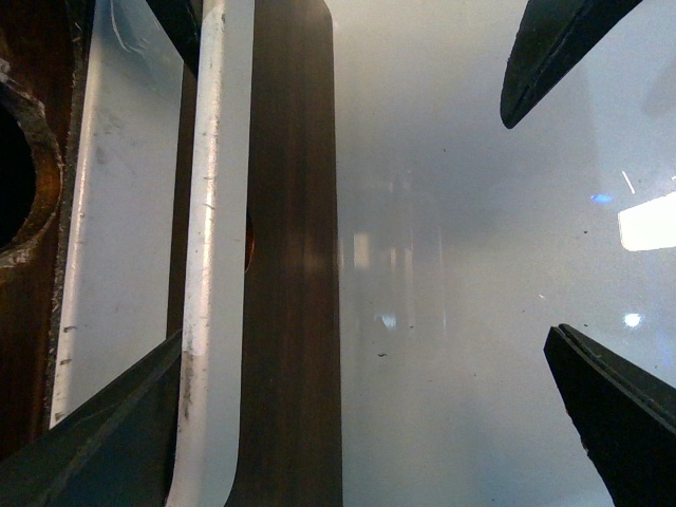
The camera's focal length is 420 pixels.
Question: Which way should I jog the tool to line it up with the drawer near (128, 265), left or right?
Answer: Left

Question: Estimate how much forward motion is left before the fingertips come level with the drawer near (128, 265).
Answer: 0.8 centimeters

